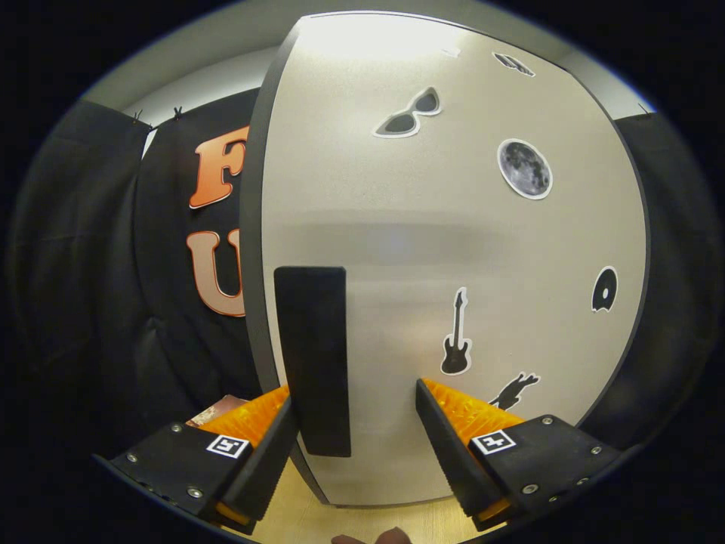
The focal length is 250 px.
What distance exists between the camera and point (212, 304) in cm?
73.8

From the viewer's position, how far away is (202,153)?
683 mm

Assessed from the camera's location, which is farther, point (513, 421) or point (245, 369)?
point (245, 369)

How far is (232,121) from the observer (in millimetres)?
679

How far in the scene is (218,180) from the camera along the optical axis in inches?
27.29

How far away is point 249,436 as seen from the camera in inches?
2.93

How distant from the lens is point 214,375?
773 mm

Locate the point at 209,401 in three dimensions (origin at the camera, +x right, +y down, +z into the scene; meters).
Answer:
(-0.646, 0.616, 0.752)

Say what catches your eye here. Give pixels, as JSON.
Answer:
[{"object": "black upright handle", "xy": [313, 355]}, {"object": "shoe cabinet door", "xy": [476, 249]}]

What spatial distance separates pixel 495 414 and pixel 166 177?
116.6 centimetres

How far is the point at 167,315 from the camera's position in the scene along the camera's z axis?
0.729 metres

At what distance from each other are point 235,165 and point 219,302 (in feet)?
1.777

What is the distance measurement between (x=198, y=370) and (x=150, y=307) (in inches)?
13.88

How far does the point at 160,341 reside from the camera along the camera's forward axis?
2.332 feet

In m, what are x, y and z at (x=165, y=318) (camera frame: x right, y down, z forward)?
(-0.772, 0.198, 0.727)

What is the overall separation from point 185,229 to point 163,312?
1.256 feet

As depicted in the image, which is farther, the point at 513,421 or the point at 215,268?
the point at 215,268
